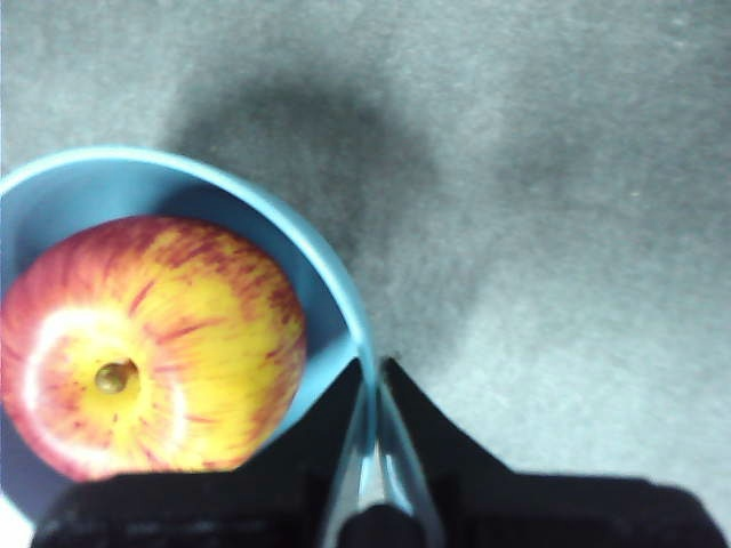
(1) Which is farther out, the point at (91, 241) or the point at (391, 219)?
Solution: the point at (391, 219)
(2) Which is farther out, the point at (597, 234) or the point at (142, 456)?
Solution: the point at (597, 234)
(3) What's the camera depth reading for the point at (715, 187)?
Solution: Somewhere near 13.7 cm.
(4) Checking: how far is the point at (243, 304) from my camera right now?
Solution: Depth: 13.3 cm.
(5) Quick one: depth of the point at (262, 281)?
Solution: Around 14.0 cm.
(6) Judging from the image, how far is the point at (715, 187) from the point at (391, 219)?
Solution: Close to 8.9 cm.
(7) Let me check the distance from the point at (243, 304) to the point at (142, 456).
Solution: Close to 4.4 cm.
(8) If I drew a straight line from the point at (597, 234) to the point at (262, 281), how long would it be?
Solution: About 9.6 cm, straight-line.
